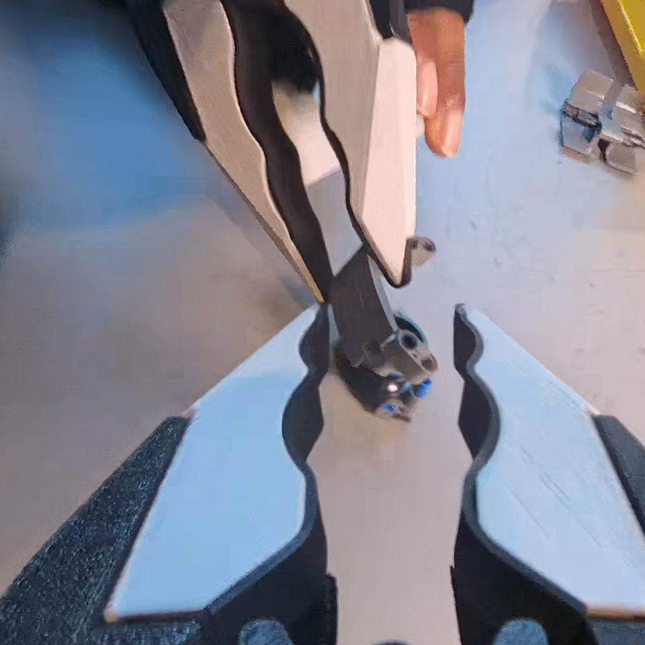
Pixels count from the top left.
viewer distance to the spot at pixel (166,486): 8.2 centimeters
the spot at pixel (178,466) / the grey table @ (575,280) distance: 24.6 centimeters
camera range to the grey table @ (575,280): 26.1 centimeters
the spot at pixel (166,486) / the spot at pixel (638,123) distance: 37.0 centimeters
the spot at pixel (638,123) range from camera: 31.6 centimeters
